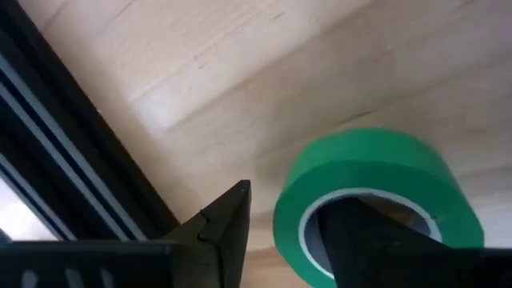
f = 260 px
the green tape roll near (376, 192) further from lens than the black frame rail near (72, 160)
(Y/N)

N

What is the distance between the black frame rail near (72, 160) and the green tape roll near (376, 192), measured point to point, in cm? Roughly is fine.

Approximately 14 centimetres

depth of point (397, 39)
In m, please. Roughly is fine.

Approximately 0.08 metres

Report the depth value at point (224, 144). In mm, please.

Approximately 111 millimetres

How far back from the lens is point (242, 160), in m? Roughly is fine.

Approximately 0.11 metres

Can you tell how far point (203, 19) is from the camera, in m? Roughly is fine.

Approximately 0.09 metres

